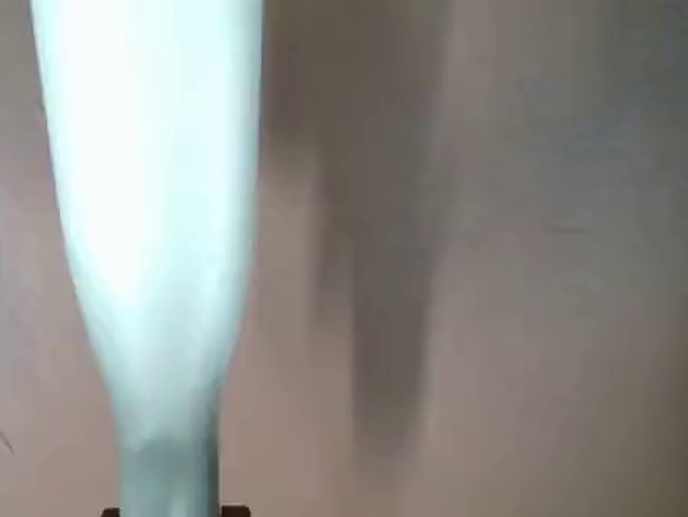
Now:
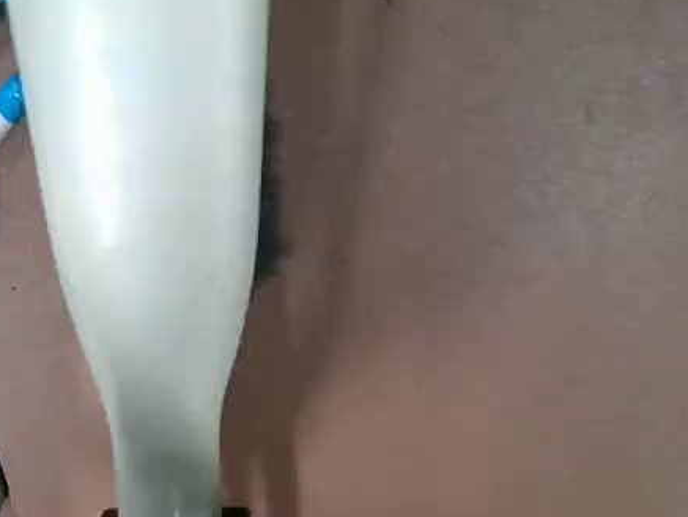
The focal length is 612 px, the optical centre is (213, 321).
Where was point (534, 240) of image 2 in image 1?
hidden
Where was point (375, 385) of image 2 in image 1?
hidden
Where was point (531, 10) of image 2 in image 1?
hidden
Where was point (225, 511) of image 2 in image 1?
on the gripper
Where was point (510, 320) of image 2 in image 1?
hidden
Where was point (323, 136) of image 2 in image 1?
hidden
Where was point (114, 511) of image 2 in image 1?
on the gripper
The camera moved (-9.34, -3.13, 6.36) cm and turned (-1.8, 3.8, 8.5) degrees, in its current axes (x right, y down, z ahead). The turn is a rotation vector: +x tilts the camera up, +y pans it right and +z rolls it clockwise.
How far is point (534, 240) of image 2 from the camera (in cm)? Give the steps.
In image 1: hidden, so can't triangulate
Depth ≈ 17.1 cm
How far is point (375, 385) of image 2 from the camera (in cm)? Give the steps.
In image 1: hidden, so can't triangulate
Depth ≈ 18.6 cm
